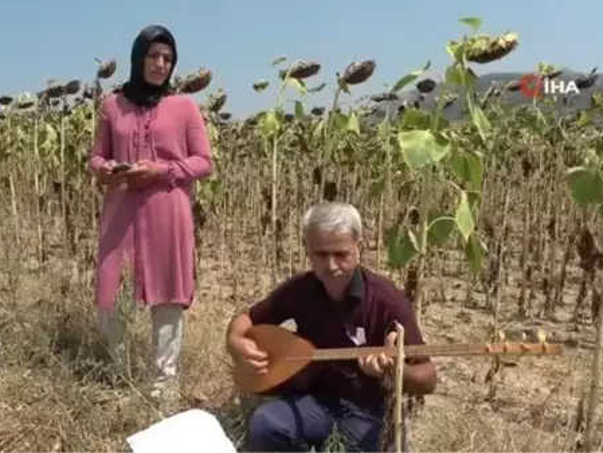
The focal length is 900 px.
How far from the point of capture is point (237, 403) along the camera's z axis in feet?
10.3

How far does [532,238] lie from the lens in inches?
264

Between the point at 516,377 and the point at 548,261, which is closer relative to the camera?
the point at 516,377

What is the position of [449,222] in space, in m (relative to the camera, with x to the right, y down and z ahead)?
(0.45, -0.01, 2.79)

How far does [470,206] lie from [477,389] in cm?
128

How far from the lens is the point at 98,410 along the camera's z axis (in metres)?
2.92

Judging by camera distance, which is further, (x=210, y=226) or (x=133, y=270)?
(x=210, y=226)

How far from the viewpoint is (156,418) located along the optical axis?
2911 millimetres

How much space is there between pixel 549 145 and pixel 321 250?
460 cm

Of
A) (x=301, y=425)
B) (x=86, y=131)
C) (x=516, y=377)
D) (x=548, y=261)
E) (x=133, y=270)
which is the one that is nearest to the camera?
(x=301, y=425)

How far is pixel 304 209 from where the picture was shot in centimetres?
672

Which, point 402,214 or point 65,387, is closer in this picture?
point 65,387

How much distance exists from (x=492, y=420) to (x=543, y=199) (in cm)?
362

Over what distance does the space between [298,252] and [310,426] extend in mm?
3745

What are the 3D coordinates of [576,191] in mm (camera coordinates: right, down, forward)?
(747, -95, 2485)

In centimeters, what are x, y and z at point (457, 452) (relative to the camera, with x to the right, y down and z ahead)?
(46, 67, 270)

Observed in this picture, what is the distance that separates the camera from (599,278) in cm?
561

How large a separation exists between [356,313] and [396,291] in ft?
0.48

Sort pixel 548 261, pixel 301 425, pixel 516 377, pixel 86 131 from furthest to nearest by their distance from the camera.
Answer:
1. pixel 548 261
2. pixel 86 131
3. pixel 516 377
4. pixel 301 425

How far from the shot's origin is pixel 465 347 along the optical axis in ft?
6.76

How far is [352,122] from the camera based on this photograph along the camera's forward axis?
3.82 meters

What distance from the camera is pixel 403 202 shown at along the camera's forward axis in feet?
11.8

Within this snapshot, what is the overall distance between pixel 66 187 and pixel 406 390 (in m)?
4.06
